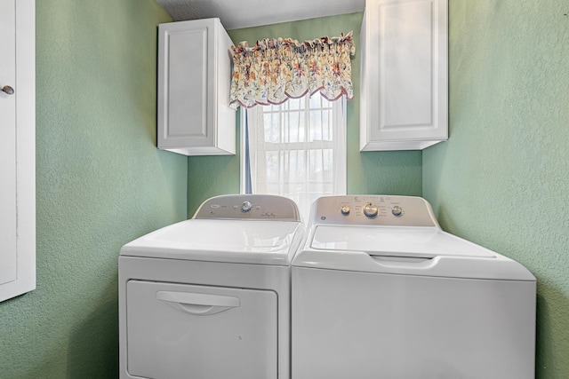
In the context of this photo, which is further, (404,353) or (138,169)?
(138,169)

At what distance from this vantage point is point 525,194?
34.1 inches

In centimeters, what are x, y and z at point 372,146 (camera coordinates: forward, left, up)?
(172, -58, 28)

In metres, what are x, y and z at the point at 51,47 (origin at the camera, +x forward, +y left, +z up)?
(1.11, 1.00, 0.61)

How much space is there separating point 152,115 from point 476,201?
1922 millimetres

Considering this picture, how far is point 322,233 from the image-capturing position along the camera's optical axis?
1245 mm

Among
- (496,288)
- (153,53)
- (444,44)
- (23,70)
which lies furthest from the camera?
(153,53)

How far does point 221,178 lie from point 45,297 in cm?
126

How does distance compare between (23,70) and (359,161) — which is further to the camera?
(359,161)

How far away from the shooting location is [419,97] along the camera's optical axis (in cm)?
146

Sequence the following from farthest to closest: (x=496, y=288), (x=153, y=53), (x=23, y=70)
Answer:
(x=153, y=53) → (x=23, y=70) → (x=496, y=288)

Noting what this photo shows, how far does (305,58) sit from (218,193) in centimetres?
123

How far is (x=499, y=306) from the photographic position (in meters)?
0.79

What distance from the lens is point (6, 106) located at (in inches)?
36.5

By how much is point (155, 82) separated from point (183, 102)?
0.25 metres

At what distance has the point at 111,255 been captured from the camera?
1.43 m

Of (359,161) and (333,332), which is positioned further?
(359,161)

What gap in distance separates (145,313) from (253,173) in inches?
49.0

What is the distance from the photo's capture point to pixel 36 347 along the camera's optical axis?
106 centimetres

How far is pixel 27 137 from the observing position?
3.27ft

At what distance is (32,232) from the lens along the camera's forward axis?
1.03 metres

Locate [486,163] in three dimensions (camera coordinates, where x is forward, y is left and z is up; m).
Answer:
(1.08, -0.84, 0.11)

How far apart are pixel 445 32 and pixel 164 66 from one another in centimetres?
172
